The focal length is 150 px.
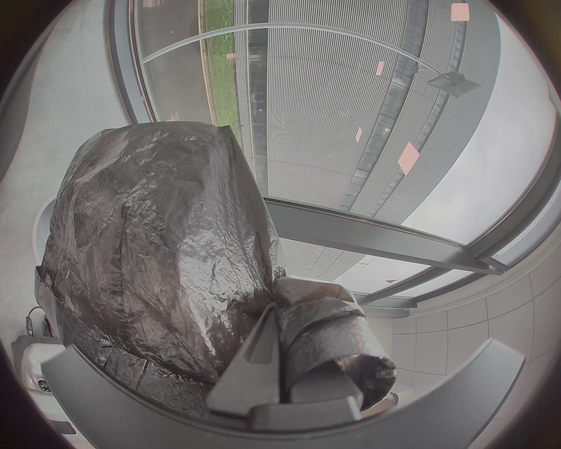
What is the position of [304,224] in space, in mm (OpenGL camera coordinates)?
(101, 0, -651)

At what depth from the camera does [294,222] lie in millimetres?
655

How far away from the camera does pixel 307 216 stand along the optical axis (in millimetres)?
673

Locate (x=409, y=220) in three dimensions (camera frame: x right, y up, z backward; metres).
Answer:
(0.663, 0.021, -0.639)

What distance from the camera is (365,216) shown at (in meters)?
0.684

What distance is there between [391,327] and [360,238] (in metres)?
2.569

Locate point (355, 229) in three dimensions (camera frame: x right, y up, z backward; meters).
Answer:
(0.344, -0.018, -0.653)

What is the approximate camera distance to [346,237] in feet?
2.063

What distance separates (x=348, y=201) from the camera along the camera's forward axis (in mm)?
682

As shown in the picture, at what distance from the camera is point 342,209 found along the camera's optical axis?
0.686 m

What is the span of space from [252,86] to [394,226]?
33.73 inches

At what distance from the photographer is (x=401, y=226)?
0.666m

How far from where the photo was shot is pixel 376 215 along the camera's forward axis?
0.673m

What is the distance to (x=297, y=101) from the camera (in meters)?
0.369

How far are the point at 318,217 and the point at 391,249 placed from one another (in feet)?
1.262
